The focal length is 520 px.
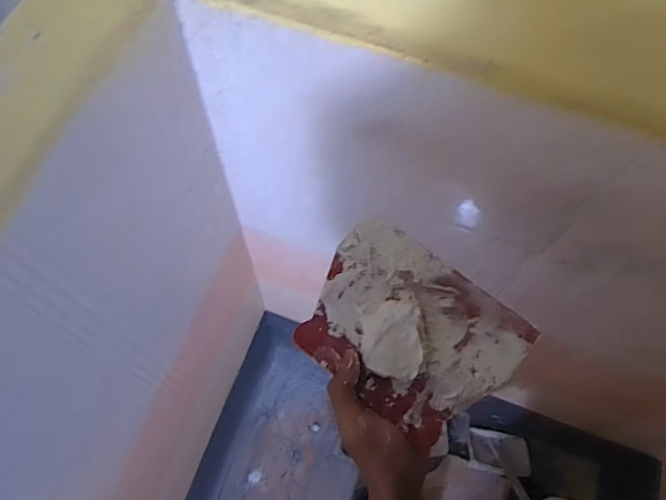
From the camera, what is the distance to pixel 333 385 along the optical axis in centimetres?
39.8

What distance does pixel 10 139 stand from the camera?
14.75 inches

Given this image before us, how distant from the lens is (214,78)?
600mm

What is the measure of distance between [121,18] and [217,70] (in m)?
0.148

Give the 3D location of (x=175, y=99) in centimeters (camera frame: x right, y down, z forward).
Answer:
(-17.5, -16.8, 57.4)

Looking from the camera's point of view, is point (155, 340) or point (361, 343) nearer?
point (361, 343)

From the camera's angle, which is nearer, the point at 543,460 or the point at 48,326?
the point at 48,326

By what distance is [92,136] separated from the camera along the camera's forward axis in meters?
0.469

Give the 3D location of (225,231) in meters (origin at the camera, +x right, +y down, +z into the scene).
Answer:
(-0.182, -0.032, 0.871)

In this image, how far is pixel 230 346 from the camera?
121.3cm

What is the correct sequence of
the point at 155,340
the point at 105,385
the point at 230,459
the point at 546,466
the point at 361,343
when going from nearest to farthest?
1. the point at 361,343
2. the point at 105,385
3. the point at 155,340
4. the point at 546,466
5. the point at 230,459

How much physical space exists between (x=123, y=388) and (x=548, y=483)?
1.408m

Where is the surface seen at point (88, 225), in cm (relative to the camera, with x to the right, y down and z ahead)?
(-24.9, -2.5, 52.5)

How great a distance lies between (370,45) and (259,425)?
63.20 inches

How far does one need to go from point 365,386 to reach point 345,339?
4.1 centimetres

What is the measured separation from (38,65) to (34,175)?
0.284 feet

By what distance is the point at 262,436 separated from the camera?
1.826 m

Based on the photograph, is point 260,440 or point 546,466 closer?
point 546,466

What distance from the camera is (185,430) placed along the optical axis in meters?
1.112

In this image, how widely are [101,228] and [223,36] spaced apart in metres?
0.239

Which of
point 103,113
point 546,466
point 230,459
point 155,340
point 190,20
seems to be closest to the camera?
point 103,113

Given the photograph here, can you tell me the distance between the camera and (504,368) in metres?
0.412

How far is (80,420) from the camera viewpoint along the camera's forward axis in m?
0.587
